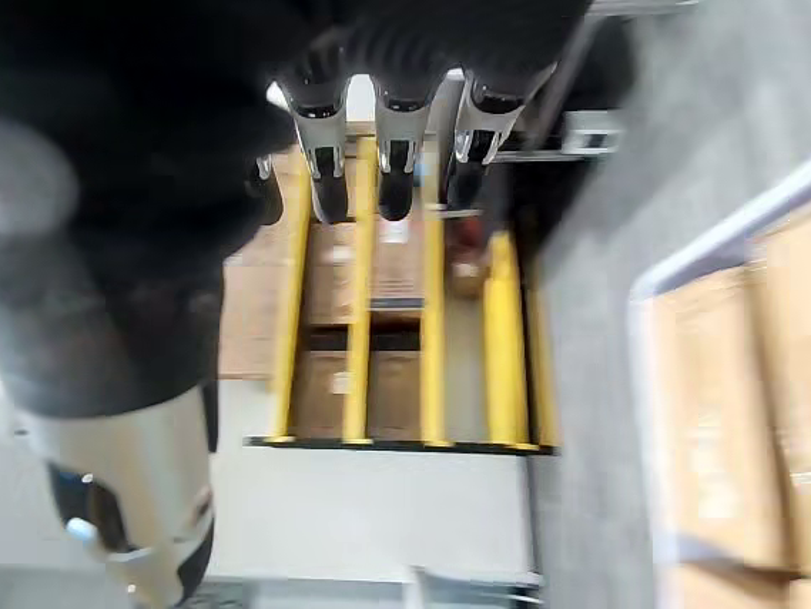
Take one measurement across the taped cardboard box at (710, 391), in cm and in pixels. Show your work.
True size ≈ 26.3 cm
Opposite edges: (697, 280), (731, 556)
Size in the image = √((731 − 697)² + (556 − 280)²) = 278 px
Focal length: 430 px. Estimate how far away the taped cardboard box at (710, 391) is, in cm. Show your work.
Depth = focal length × true size ÷ size in the image = 430 × 26.3 ÷ 278 = 40.7 cm
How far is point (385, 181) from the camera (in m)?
0.15
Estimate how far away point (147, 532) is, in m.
0.10
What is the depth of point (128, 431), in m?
0.08
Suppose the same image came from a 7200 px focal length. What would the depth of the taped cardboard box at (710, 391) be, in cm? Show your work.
Depth = focal length × true size ÷ size in the image = 7200 × 26.3 ÷ 278 = 681.2 cm
